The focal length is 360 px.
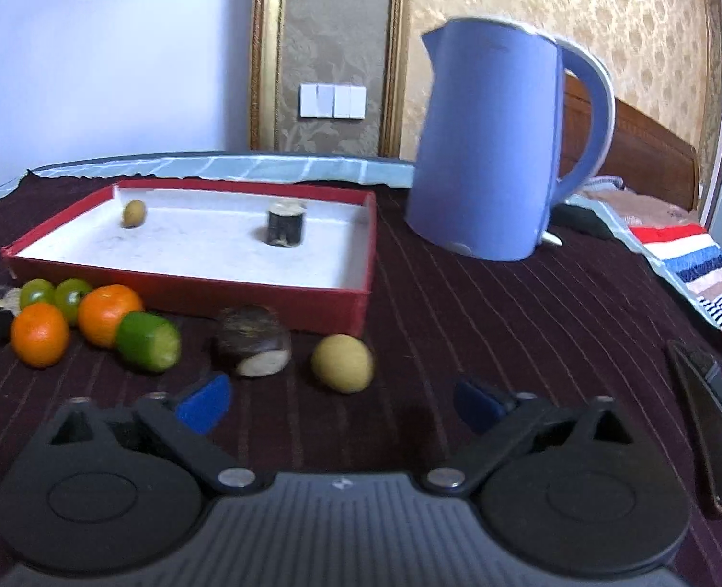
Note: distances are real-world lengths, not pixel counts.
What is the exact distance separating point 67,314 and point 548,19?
146.5 centimetres

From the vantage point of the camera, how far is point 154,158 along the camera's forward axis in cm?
59.6

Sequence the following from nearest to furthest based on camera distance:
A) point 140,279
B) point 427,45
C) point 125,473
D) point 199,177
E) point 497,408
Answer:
point 125,473 < point 497,408 < point 140,279 < point 427,45 < point 199,177

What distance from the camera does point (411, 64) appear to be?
87.3 cm

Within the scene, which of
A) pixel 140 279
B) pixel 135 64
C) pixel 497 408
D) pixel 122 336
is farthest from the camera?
pixel 135 64

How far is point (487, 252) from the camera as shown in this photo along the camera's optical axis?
0.327m

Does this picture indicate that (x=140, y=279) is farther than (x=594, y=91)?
No

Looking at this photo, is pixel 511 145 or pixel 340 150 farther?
pixel 340 150

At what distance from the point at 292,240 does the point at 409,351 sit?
0.494ft

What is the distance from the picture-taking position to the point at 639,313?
0.268m

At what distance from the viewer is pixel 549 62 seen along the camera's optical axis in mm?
241

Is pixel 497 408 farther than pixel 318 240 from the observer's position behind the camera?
No

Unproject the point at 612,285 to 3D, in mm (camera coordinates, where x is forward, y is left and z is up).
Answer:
(307, -265, 7)

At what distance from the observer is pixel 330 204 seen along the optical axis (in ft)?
1.176

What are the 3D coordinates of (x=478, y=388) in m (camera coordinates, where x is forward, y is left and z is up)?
(0.114, -0.040, -0.032)

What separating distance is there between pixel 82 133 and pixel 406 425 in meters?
1.186

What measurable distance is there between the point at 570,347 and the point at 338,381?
6.56 inches

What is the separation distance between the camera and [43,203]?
38.9 centimetres

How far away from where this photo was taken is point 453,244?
1.095 ft

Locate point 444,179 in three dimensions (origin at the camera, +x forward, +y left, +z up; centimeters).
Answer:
(31.9, -8.0, 10.7)

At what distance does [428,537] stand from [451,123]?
0.325 metres

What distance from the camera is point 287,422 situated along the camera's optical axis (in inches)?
6.34

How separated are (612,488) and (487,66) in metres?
0.316
